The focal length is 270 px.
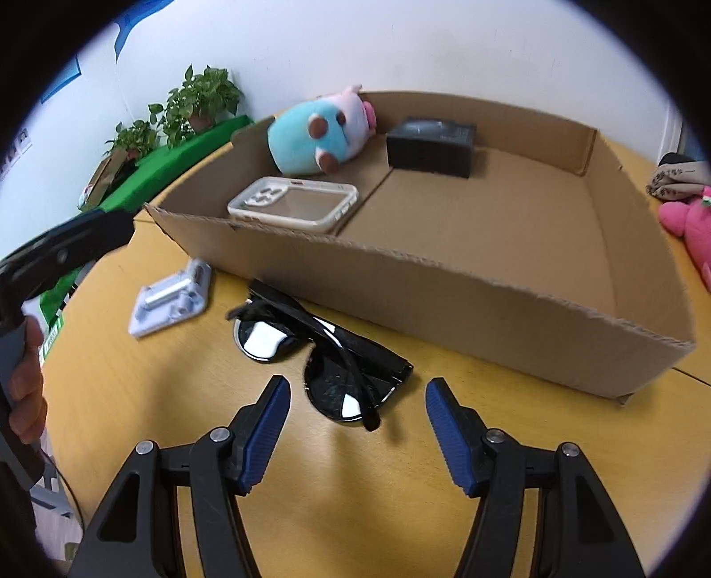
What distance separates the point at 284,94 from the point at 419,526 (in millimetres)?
1287

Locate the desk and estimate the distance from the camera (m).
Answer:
[155, 400], 0.175 m

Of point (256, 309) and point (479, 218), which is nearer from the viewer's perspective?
point (256, 309)

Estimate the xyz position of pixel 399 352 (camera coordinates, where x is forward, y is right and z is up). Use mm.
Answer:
(172, 27, -28)

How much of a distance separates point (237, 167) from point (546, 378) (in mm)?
387

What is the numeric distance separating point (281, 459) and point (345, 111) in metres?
0.355

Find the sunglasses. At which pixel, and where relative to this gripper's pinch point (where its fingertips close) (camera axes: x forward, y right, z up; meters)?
[320, 351], offset (0.045, -0.025, 0.008)

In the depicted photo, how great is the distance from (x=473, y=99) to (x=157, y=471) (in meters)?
0.455

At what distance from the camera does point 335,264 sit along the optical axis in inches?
5.20

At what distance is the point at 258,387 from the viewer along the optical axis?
17.2 cm

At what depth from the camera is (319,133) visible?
23.1 cm

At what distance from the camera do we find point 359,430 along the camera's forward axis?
14.6 centimetres

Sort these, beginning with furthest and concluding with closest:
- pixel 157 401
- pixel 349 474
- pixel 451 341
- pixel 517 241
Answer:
pixel 517 241, pixel 157 401, pixel 451 341, pixel 349 474

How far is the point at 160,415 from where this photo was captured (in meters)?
0.166

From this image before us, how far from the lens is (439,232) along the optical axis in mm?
224

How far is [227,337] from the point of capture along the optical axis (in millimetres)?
202

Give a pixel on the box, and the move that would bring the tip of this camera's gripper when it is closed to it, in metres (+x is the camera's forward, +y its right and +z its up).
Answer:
(444, 285), offset (-0.022, 0.034, 0.046)

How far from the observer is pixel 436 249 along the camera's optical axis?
21.3 centimetres

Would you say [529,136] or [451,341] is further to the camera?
[529,136]

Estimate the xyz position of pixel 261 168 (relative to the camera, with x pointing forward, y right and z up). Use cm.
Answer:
(32.9, -13.3, 19.4)
